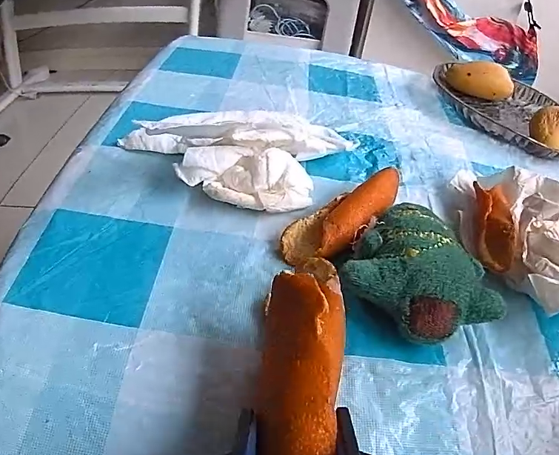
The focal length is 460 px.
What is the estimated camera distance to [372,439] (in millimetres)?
125

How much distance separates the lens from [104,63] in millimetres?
1378

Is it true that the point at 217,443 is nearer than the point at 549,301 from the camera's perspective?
Yes

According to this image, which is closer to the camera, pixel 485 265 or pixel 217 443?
pixel 217 443

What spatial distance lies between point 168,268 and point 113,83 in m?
1.315

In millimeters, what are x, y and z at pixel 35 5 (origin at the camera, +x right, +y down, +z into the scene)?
(-768, -749, 1196)

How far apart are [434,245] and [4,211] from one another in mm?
927

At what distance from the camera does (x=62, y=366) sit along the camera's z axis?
0.129 m

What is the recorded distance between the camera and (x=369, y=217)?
18.6 cm

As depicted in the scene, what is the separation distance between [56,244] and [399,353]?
139mm

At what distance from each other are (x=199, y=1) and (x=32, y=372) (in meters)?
1.178

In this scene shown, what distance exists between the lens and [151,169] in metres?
0.218

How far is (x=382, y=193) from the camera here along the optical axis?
0.196 meters

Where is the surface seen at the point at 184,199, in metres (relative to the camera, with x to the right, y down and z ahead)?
(-0.042, -0.013, 0.202)

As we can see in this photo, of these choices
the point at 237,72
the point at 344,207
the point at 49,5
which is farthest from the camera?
the point at 49,5

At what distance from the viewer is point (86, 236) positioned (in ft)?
0.576

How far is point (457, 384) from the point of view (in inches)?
5.70

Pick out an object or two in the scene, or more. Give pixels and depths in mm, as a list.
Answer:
- table [84, 300]: 151 mm
- orange peel [300, 390]: 111 mm
